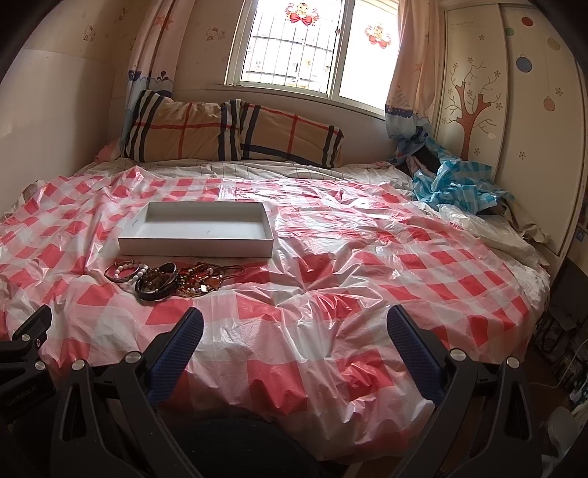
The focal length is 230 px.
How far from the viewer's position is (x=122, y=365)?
0.055 m

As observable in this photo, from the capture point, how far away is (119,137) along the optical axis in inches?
32.99

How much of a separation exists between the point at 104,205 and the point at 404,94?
64.53 inches

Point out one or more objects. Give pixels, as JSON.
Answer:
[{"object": "wardrobe", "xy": [515, 110]}]

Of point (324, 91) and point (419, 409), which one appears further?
point (324, 91)

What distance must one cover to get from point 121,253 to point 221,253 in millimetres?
197

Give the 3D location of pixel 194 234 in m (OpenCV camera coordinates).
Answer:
(-0.207, -0.026, 0.432)

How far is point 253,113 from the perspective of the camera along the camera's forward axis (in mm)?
1038

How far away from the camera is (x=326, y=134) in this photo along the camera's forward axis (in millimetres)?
1165

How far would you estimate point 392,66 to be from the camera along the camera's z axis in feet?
3.783

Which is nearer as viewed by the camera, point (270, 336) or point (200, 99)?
point (270, 336)

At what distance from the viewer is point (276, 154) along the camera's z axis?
1.097 m

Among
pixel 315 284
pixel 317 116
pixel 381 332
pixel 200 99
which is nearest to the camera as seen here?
pixel 381 332

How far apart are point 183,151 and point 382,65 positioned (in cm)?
146.4

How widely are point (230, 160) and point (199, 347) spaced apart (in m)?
1.031

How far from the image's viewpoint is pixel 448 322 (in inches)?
10.10

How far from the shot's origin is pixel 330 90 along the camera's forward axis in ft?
4.108

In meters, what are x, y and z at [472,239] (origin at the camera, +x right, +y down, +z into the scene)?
(0.518, -0.023, 0.516)
